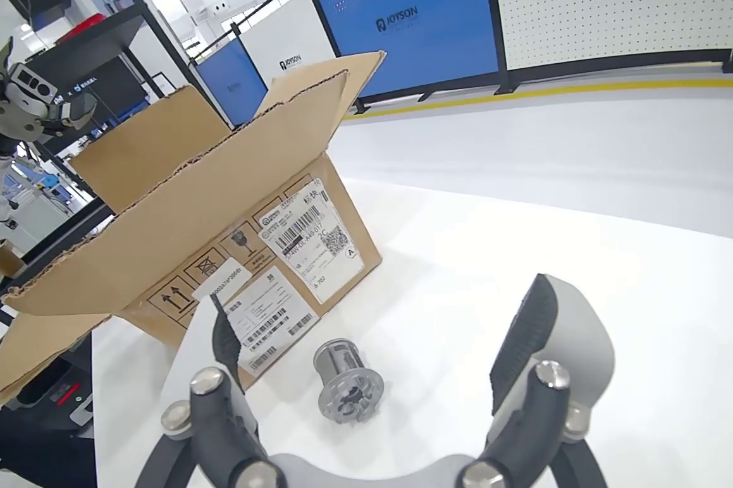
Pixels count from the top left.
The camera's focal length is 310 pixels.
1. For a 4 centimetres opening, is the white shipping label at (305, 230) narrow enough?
no
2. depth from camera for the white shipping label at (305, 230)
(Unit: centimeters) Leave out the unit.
31.4
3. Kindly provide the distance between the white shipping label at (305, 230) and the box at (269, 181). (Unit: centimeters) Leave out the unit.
6.7
